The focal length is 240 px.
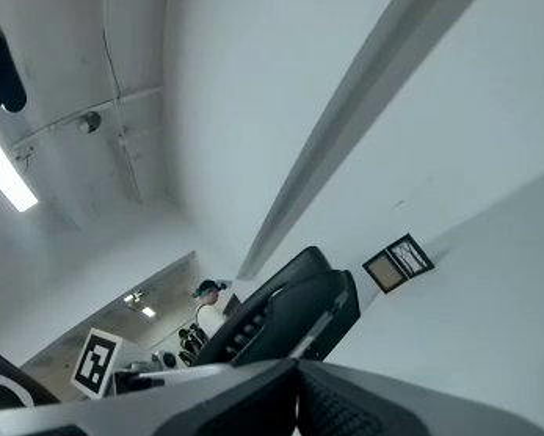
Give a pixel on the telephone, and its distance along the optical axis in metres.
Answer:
(281,301), 0.172 metres

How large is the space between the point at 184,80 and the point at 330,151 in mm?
1216

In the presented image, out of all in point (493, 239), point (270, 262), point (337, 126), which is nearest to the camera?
point (493, 239)

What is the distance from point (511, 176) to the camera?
1.759 feet

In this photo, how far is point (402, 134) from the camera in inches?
31.58

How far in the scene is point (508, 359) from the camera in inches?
7.12

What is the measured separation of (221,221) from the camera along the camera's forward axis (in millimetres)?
2181

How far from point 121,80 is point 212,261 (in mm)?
2011

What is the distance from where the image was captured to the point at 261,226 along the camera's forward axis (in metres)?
1.659

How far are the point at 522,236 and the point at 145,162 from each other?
2.902 m

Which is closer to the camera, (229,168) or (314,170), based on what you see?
(314,170)

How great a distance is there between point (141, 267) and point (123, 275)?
0.738 ft

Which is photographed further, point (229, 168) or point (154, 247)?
point (154, 247)

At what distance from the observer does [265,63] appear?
0.986 m

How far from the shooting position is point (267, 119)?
1142mm

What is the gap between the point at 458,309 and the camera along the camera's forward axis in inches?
14.44

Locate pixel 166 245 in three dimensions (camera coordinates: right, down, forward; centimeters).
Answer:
(-125.1, 30.5, 275.4)

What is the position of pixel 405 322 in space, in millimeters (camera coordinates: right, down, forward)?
(333, 262, 502)
